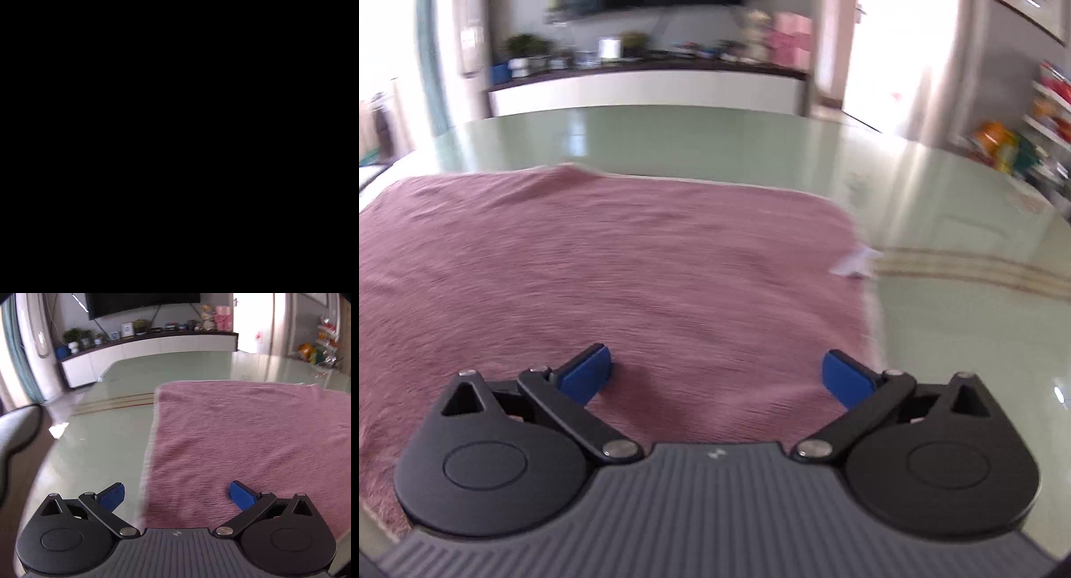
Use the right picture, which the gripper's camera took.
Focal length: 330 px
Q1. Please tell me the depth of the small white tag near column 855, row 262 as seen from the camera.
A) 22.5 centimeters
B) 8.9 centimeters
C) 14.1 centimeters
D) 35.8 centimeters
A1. A

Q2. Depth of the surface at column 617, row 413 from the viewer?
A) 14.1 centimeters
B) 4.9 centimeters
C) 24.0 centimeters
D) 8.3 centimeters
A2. A

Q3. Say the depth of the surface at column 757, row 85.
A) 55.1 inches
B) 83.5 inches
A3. A

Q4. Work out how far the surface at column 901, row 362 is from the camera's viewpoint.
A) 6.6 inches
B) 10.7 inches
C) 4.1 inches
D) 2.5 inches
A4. A

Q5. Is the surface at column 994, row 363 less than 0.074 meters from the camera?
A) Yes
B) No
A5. B

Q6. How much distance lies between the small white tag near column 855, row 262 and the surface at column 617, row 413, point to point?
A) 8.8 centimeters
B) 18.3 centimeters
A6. B

